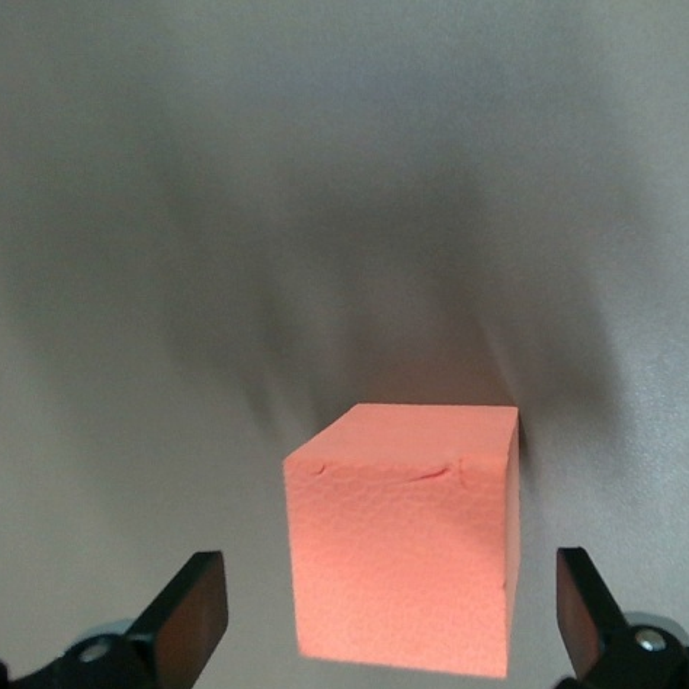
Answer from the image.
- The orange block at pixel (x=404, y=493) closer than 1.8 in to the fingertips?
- yep
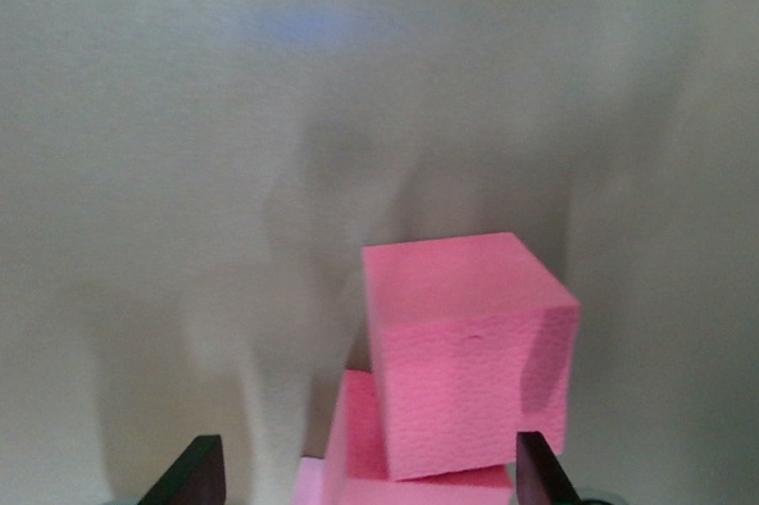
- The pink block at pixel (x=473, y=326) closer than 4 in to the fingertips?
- yep
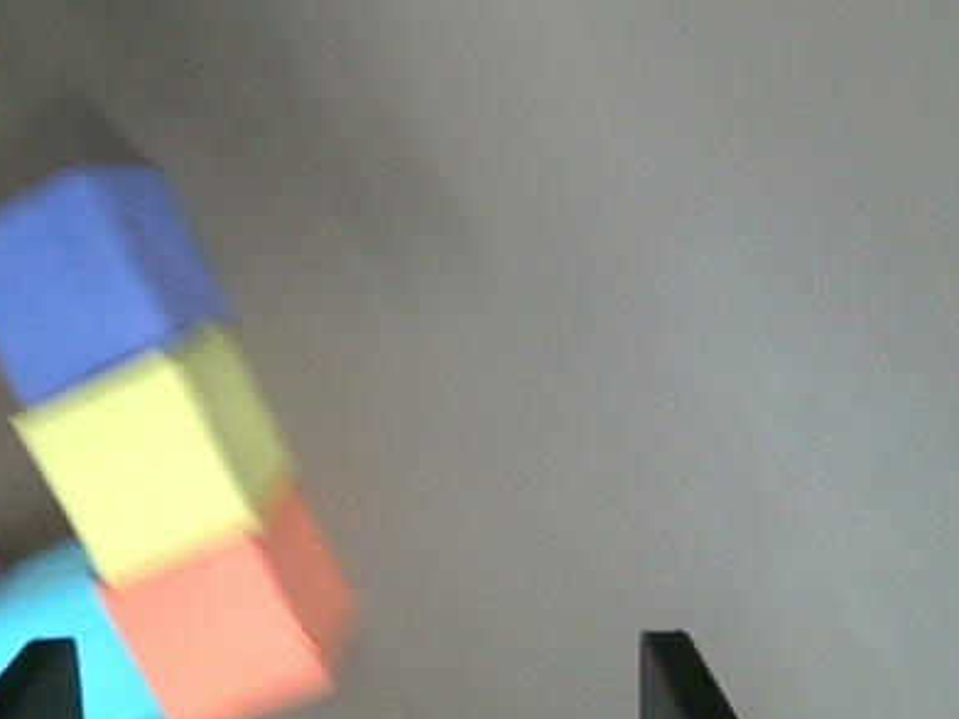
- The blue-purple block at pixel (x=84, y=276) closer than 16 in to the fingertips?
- yep
